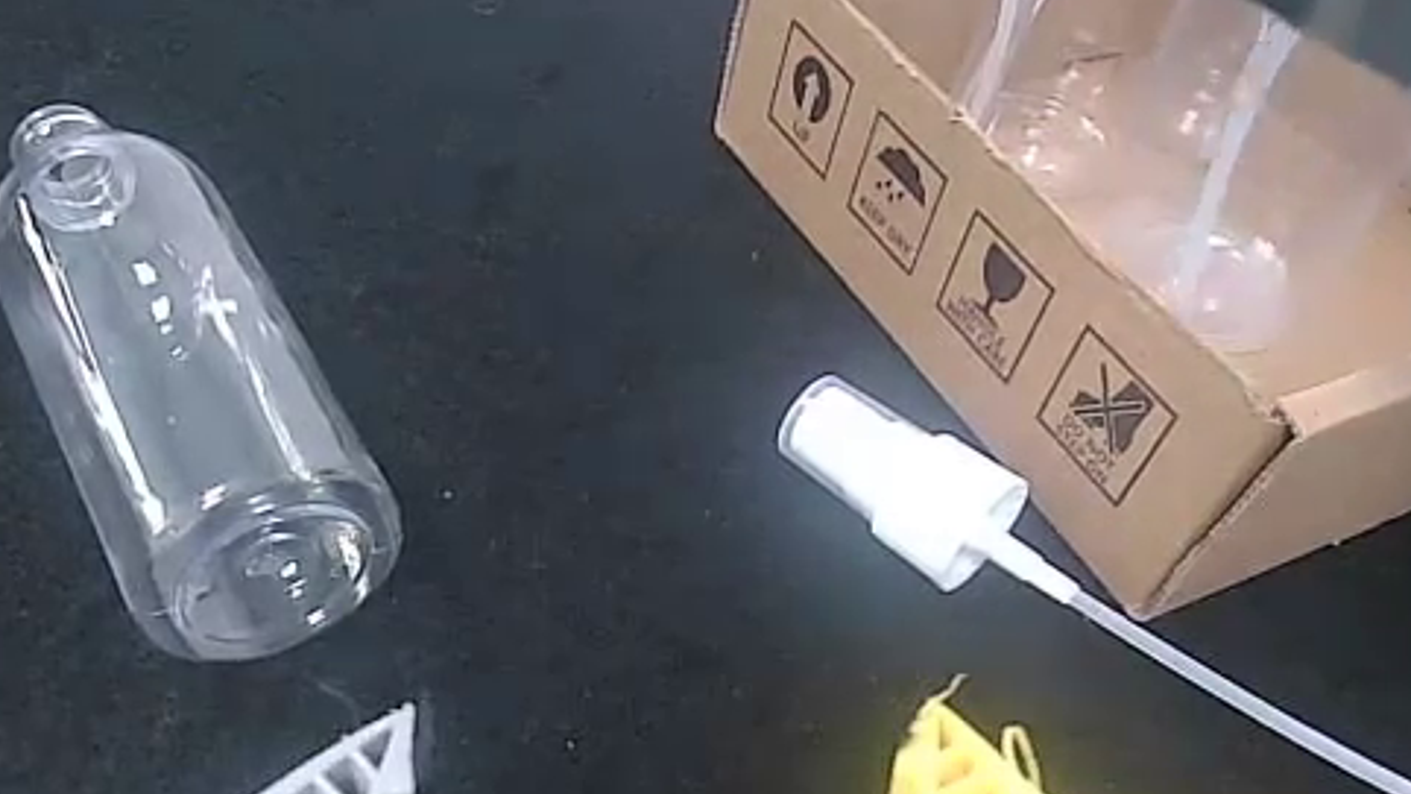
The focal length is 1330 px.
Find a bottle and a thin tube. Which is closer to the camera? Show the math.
Bottle: at (238, 499), depth ≈ 19.1 cm
Thin tube: at (1134, 637), depth ≈ 23.5 cm
Comparison: 19.1 < 23.5
Closer: bottle
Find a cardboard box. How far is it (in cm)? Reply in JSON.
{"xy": [1187, 470], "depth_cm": 21.4}
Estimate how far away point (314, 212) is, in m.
0.287
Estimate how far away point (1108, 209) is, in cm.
30.6
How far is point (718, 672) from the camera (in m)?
0.224
